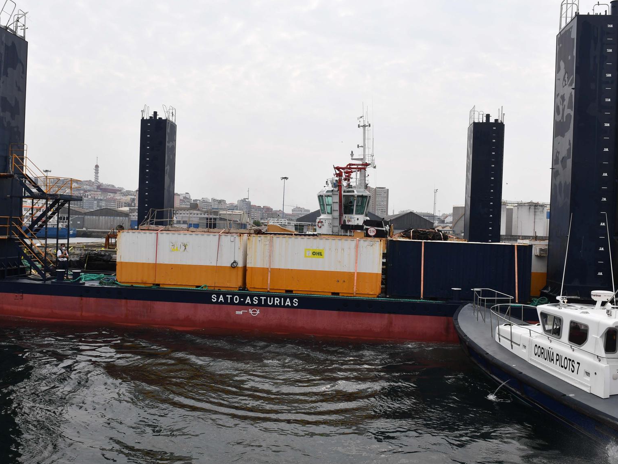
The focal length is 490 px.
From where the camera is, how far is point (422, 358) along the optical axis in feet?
53.1

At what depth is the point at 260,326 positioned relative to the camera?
62.9 feet

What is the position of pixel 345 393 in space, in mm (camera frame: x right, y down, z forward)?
(941, 4180, 12582)

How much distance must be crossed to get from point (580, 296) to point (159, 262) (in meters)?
16.1

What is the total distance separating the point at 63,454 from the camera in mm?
9016

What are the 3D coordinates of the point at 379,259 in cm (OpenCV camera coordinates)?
(272, 107, 1908)

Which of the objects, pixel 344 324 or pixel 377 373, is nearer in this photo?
pixel 377 373

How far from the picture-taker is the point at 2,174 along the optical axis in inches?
813

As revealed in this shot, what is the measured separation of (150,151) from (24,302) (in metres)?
12.0

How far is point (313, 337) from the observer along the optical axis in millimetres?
18700

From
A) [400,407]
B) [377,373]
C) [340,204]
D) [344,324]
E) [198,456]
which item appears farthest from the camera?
[340,204]

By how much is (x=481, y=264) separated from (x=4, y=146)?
20551 millimetres

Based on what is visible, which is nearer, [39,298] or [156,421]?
[156,421]

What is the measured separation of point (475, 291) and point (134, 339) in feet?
41.1

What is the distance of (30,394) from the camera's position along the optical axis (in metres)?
11.7

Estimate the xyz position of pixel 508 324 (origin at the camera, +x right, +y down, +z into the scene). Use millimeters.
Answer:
(5699, 2632, 14052)

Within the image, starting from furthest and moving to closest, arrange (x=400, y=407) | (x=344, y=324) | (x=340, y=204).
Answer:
(x=340, y=204), (x=344, y=324), (x=400, y=407)

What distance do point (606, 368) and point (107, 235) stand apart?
25.9 m

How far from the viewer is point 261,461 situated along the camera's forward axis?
9060 millimetres

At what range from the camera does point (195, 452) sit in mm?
9248

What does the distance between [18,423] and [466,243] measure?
50.8 feet

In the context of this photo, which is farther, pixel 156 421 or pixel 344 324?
pixel 344 324

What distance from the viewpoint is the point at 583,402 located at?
9763 mm
